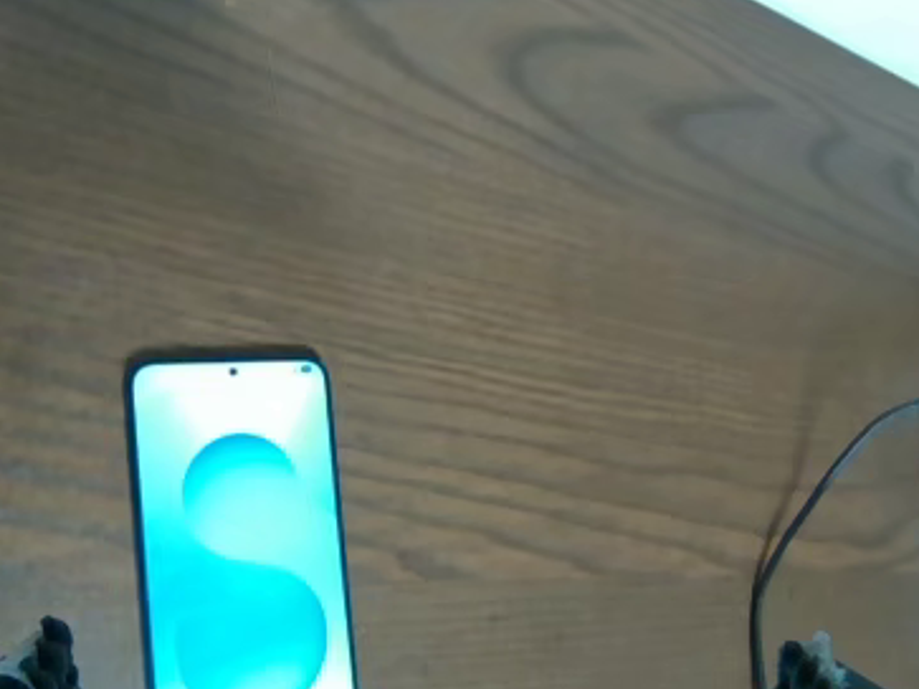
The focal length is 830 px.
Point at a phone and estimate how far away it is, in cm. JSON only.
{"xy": [229, 409], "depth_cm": 29.9}
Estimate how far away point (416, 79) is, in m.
0.368
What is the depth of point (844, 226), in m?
0.529
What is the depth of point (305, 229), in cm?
33.1
